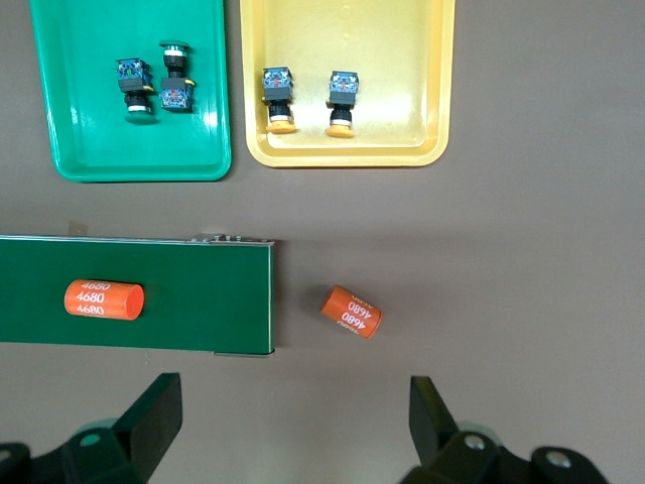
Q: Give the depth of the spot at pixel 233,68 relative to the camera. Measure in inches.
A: I'd say 20.7 in.
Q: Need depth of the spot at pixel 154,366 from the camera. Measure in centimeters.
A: I'd estimate 62.2 cm.
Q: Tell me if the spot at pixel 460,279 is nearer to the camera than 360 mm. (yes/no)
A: No.
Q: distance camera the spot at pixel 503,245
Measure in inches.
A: 21.8 in or so.
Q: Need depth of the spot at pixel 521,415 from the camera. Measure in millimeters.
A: 604 mm, roughly.
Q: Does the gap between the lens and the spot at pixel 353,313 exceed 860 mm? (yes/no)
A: No.
